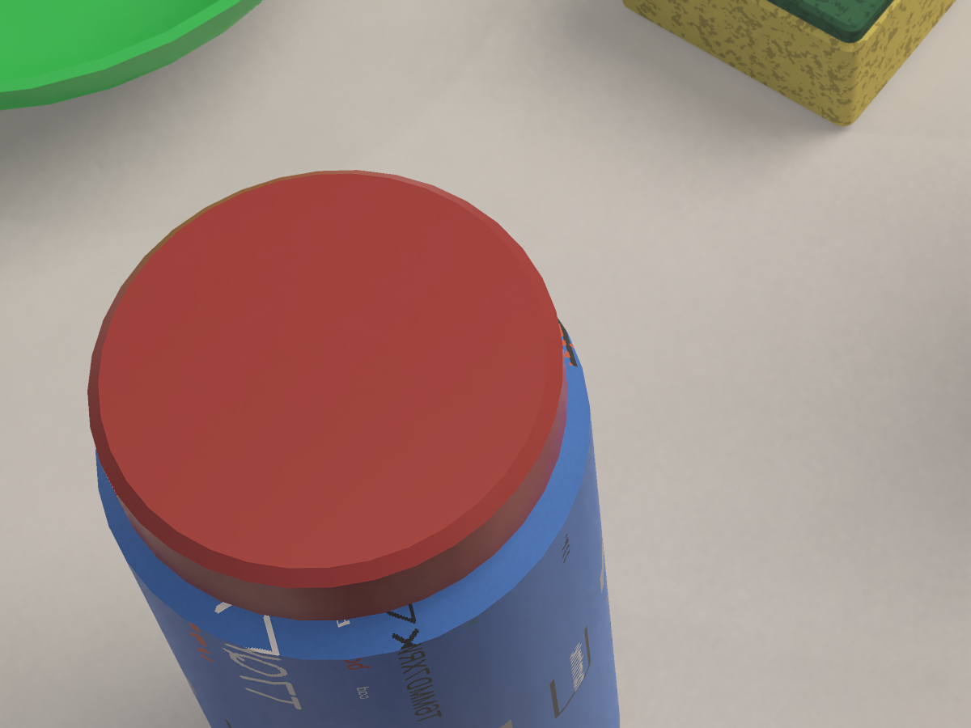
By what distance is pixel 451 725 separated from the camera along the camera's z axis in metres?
0.364

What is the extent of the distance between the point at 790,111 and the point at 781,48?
1.9 cm

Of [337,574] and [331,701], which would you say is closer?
[337,574]

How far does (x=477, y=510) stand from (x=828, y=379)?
19.2 cm

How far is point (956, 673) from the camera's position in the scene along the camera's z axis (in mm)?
466

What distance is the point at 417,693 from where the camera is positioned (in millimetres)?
350

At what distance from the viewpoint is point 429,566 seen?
1.060 feet

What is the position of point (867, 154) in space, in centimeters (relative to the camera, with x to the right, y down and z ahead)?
(8.4, -4.6, 52.7)

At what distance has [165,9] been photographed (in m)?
0.557

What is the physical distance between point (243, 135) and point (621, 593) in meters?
0.143

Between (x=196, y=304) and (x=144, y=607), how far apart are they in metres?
0.159

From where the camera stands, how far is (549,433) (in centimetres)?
33.0

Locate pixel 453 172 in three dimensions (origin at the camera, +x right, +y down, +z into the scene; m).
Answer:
(-0.007, -0.043, 0.534)

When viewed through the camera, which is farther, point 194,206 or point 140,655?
point 194,206

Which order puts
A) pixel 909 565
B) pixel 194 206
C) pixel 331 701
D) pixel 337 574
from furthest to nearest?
pixel 194 206 > pixel 909 565 > pixel 331 701 > pixel 337 574

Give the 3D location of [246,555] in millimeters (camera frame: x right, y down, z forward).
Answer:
(-32, 26, 322)

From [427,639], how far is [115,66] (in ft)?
0.671

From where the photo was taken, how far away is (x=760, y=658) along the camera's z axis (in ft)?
1.545

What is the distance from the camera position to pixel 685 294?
1.684 ft

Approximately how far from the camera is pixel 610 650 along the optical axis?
41.7cm

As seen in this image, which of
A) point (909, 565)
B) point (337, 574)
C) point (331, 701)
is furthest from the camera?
point (909, 565)

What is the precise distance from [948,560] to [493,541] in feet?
0.572
